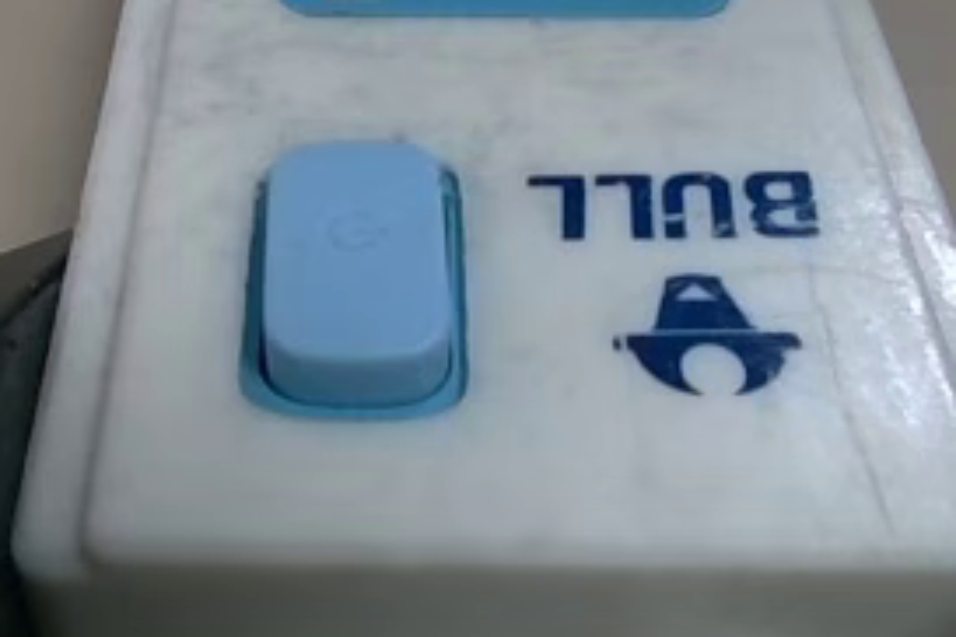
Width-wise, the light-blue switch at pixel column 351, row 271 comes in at 0.011 metres.
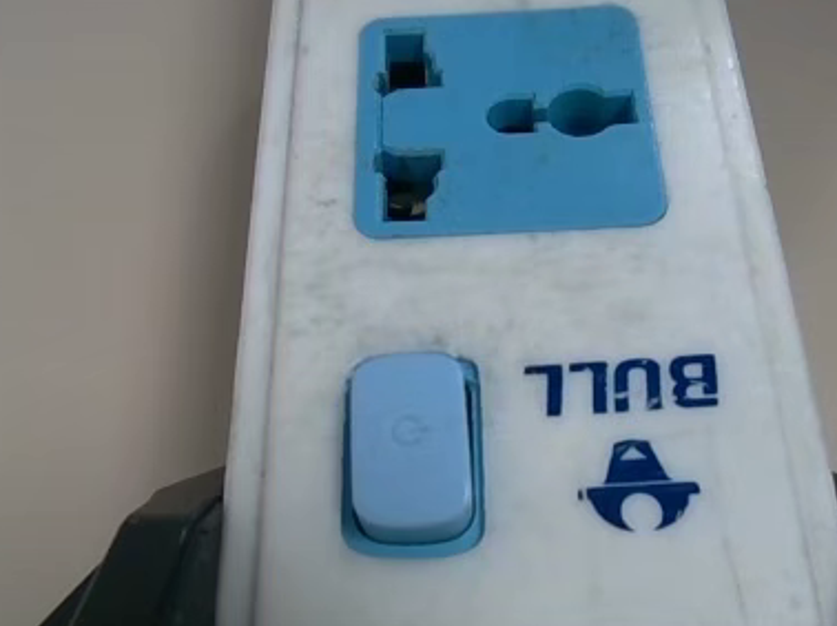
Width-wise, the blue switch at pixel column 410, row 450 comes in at 0.012 metres.
